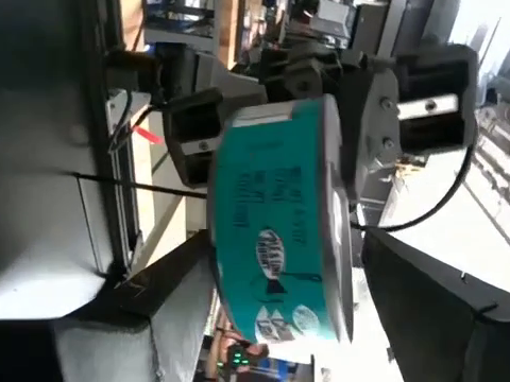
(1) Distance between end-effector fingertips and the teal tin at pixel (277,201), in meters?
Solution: Around 0.026 m to the teal tin at pixel (277,201).
